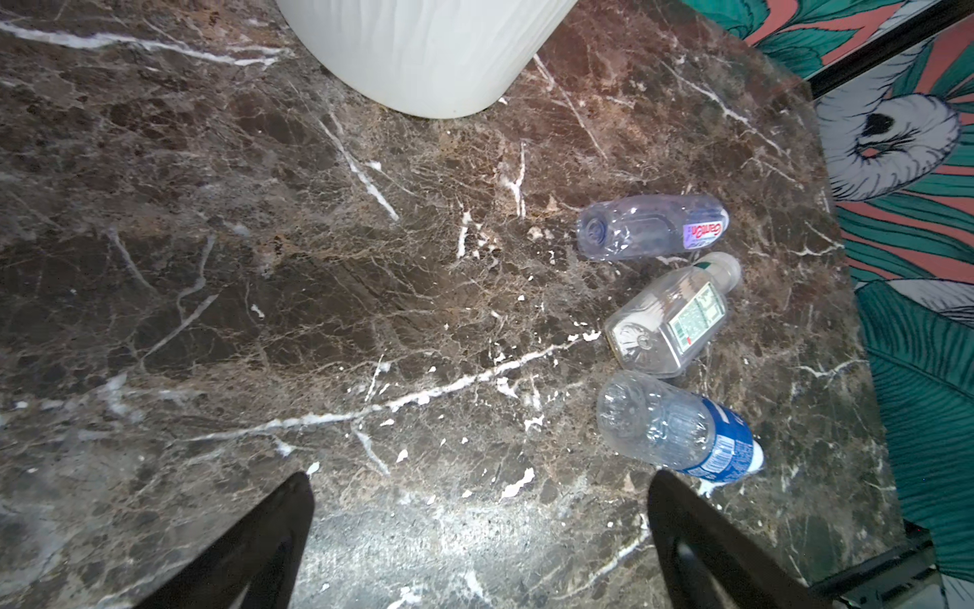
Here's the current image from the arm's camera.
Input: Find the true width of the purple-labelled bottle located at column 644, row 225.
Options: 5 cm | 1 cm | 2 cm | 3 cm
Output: 5 cm
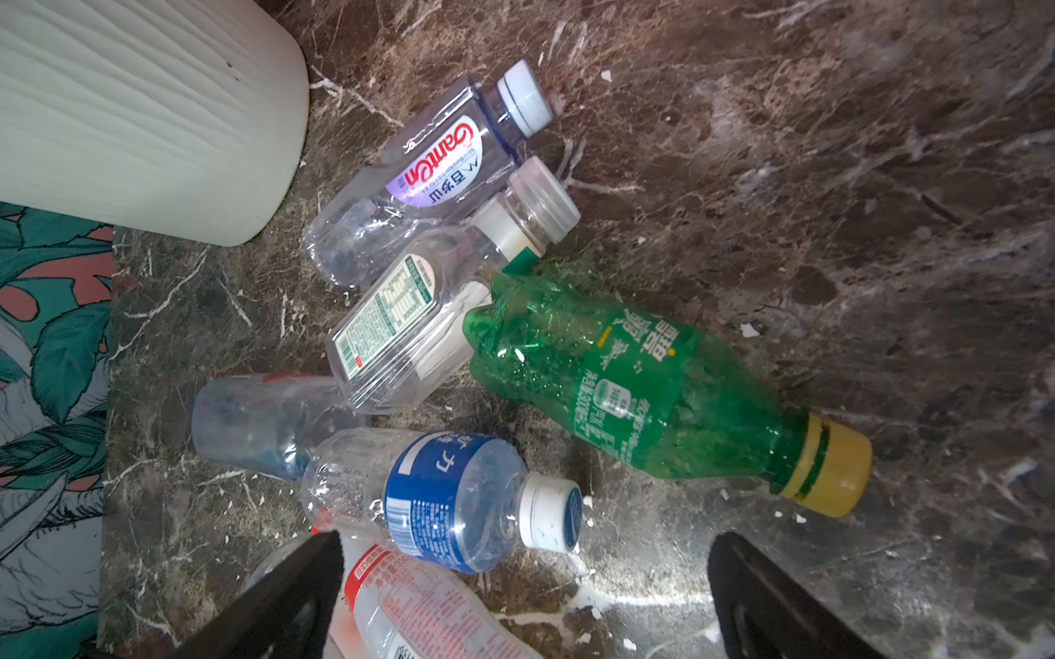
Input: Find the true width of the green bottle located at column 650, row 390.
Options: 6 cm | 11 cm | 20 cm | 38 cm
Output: 6 cm
